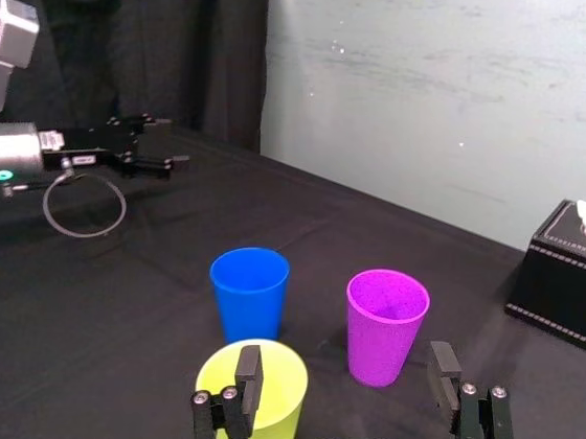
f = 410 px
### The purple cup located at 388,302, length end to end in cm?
9.3 cm

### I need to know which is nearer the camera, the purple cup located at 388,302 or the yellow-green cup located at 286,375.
the yellow-green cup

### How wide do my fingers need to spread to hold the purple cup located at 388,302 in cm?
5.3 cm

